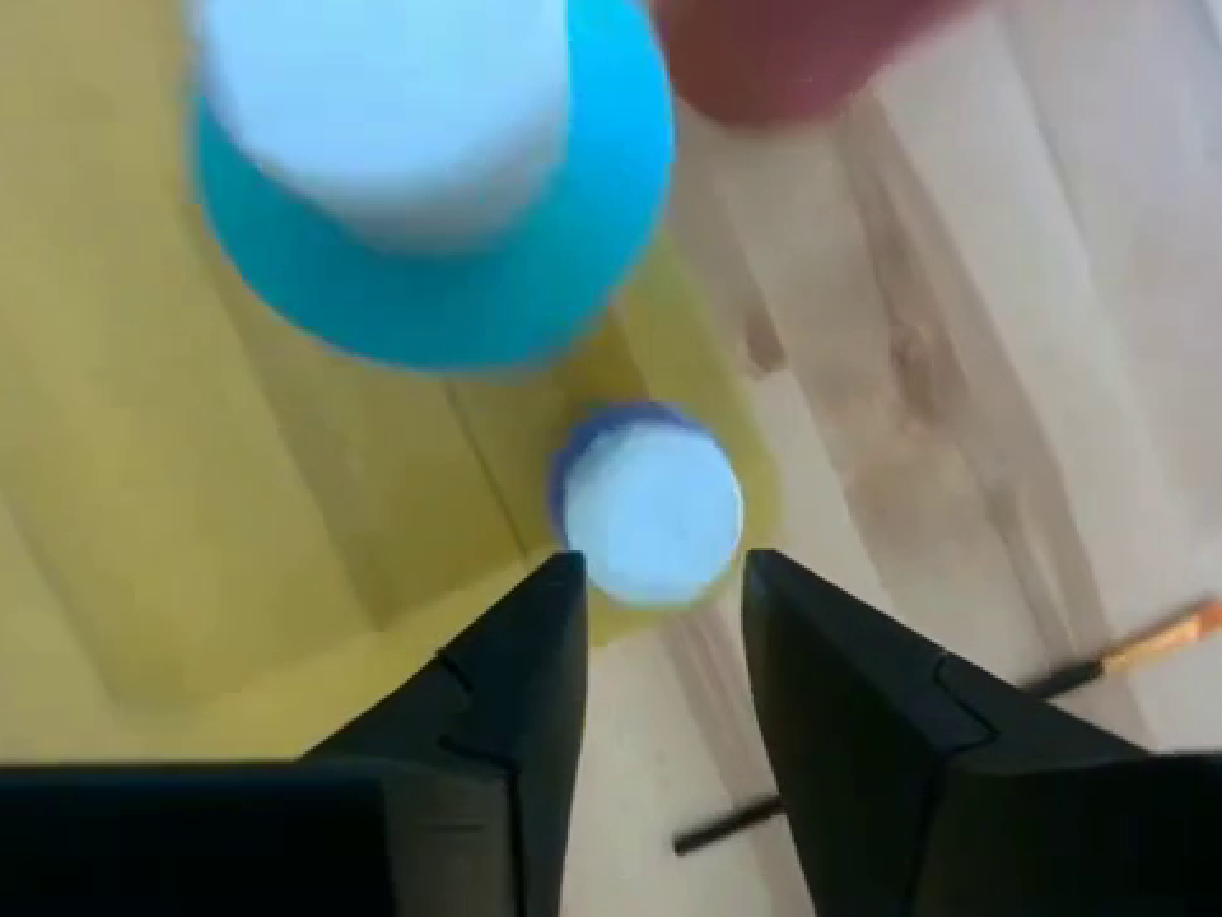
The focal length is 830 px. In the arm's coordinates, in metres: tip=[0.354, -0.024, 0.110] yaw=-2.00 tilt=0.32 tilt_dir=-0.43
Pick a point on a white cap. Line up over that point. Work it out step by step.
White cap: at (650, 485)
Where the gripper would land: (674, 572)
Gap right in the picture ≈ -0.004 m
Gap up in the picture ≈ 0.014 m
Picture right, in the arm's axes = (cos(yaw), sin(yaw)) = (cos(-2.00), sin(-2.00)) = (-0.416, -0.909)
Picture up, in the arm's axes = (-sin(yaw), cos(yaw)) = (0.909, -0.416)
Move = gap right * picture right + gap up * picture up = -0.004 * (-0.416, -0.909) + 0.014 * (0.909, -0.416) = (0.014, -0.002) m
New position = tip + move = (0.354, -0.024) + (0.014, -0.002) = (0.368, -0.026) m
Distance to move = sqrt(0.014^2 + (-0.002)^2) = 0.014 m
Lined up already (within 0.02 m)? 0.014 < 0.02, so yes
